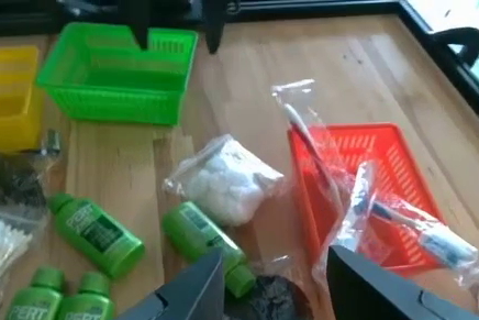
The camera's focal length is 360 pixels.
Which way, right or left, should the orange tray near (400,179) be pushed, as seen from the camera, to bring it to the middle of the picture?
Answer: left
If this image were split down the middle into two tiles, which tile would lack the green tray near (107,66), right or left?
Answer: right
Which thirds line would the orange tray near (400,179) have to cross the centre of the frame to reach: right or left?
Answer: left
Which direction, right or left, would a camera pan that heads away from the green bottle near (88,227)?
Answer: right
